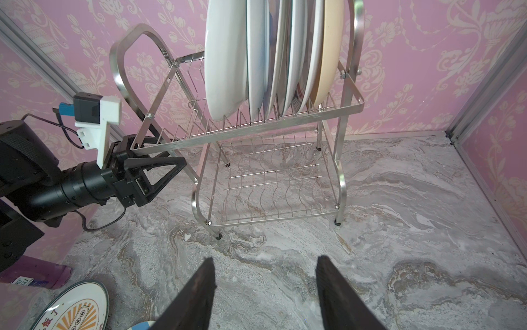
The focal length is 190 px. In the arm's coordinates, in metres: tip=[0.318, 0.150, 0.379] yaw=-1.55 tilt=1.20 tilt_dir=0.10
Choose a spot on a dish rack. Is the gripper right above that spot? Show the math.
Dish rack: at (257, 125)
Going straight down, the gripper lands at: (301, 317)
Gap right in the picture ≈ -0.013 m
Gap up in the picture ≈ 0.151 m
Picture right, in the arm's axes = (cos(yaw), sin(yaw)) = (cos(-1.55), sin(-1.55)) = (0.021, -1.000)
Picture up, in the arm's axes = (-sin(yaw), cos(yaw)) = (1.000, 0.021)
Move = gap right × picture right + gap up × picture up = -0.013 × (0.021, -1.000) + 0.151 × (1.000, 0.021) = (0.151, 0.016) m
New position = tip + move = (0.318, 0.150) + (0.151, 0.016) = (0.469, 0.166) m
Length of the move = √(0.151² + 0.016²) = 0.152 m
Lined up (within 0.02 m)? 0.152 ≥ 0.02, so no
